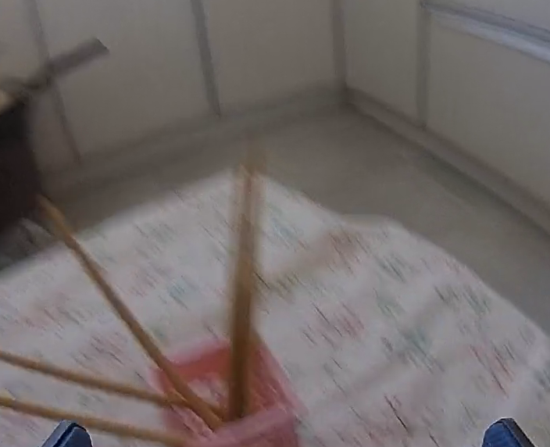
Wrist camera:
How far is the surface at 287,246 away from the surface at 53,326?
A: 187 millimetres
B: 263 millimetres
B: 263 millimetres
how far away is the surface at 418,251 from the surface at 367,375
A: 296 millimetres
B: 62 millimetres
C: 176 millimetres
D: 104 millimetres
C: 176 millimetres
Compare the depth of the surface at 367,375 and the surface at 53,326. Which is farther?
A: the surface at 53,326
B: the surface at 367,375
A: the surface at 53,326
